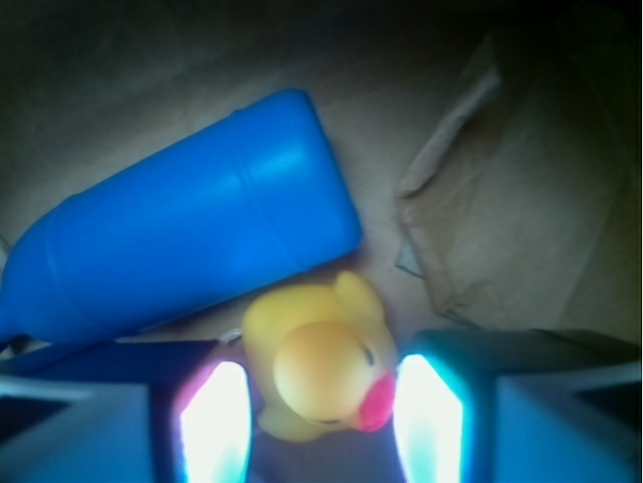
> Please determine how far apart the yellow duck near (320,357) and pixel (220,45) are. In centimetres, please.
Best guess: 8.0 centimetres.
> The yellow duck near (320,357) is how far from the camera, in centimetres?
5.8 centimetres from the camera.
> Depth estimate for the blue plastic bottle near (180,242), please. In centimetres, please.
Around 5.8 centimetres.
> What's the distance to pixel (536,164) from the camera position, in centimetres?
Around 7.3 centimetres.
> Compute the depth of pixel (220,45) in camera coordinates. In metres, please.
Approximately 0.083 metres.
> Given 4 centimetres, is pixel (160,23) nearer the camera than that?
No.
